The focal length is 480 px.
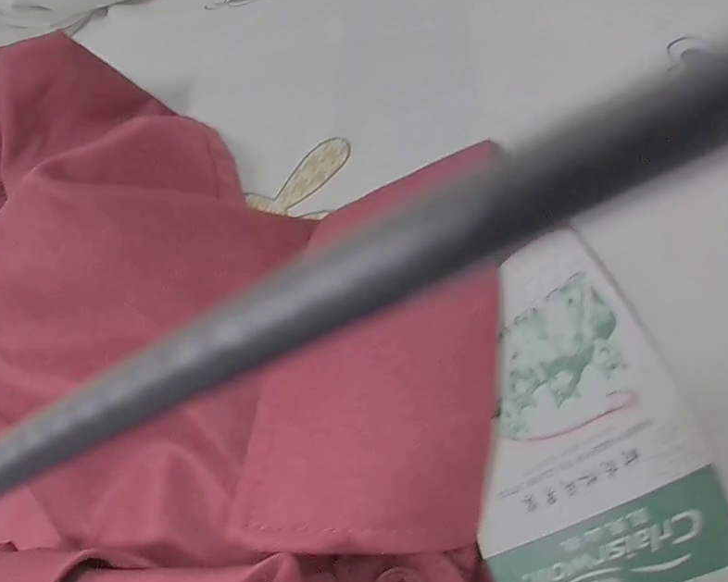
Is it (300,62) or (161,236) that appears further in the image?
(300,62)

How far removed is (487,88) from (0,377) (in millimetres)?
193

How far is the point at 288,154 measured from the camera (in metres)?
0.19

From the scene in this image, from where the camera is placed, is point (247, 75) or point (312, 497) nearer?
point (312, 497)

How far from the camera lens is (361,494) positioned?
0.304 ft

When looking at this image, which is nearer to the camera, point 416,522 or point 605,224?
point 416,522

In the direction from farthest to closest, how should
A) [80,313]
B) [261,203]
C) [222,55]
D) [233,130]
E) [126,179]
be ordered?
1. [222,55]
2. [233,130]
3. [261,203]
4. [126,179]
5. [80,313]

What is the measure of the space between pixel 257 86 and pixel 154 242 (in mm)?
129

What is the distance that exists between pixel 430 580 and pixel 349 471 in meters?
0.03

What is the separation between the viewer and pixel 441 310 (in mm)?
109

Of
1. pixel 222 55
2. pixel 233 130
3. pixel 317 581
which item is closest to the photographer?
pixel 317 581

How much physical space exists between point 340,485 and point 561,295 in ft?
0.21

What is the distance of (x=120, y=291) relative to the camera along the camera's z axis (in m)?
0.12

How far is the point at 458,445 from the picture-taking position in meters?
0.10

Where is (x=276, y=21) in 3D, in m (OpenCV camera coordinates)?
(-0.037, -0.143, 0.246)

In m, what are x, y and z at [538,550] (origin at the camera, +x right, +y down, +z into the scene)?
(0.038, 0.048, 0.089)

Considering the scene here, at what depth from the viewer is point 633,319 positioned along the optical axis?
0.10 meters

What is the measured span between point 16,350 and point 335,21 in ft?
0.68

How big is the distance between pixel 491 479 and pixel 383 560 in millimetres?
28

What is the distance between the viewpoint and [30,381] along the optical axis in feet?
0.37

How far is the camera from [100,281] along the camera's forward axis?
114mm

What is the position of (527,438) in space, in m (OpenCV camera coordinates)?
(0.035, 0.029, 0.100)

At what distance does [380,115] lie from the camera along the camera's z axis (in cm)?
18.8
